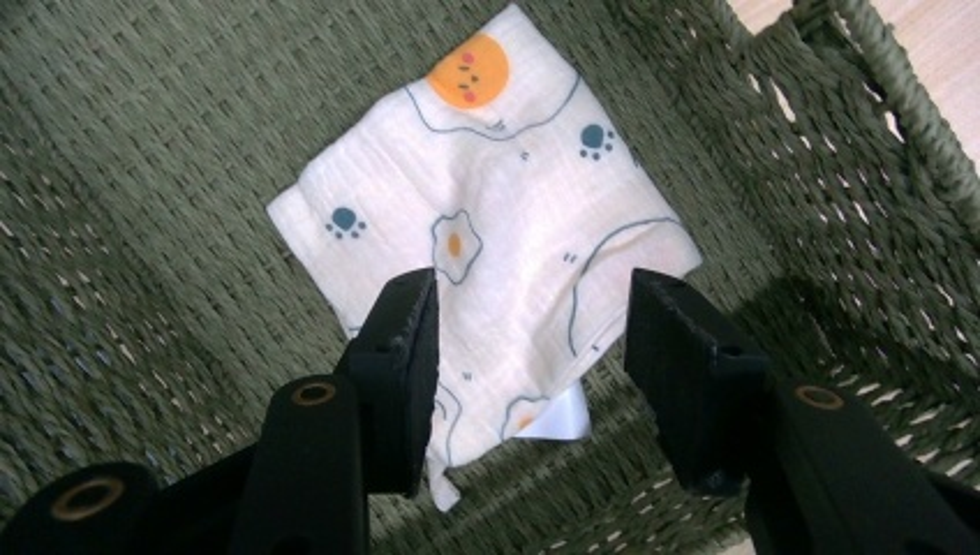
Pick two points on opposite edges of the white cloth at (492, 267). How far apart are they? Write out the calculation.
True span ≈ 14.5 cm
Opposite edges: (375, 106), (575, 381)
Span in pixels = sqrt((575 - 375)^2 + (381 - 106)^2) = 340 px
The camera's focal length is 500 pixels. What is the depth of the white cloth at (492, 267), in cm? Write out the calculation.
Depth = focal length * true span / span in pixels = 500 * 14.5 / 340 = 21.3 cm
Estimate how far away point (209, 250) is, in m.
0.236
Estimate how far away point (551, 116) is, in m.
0.216
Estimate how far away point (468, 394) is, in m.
0.219
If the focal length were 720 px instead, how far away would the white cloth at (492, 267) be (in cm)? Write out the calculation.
Depth = focal length * true span / span in pixels = 720 * 14.5 / 340 = 30.7 cm
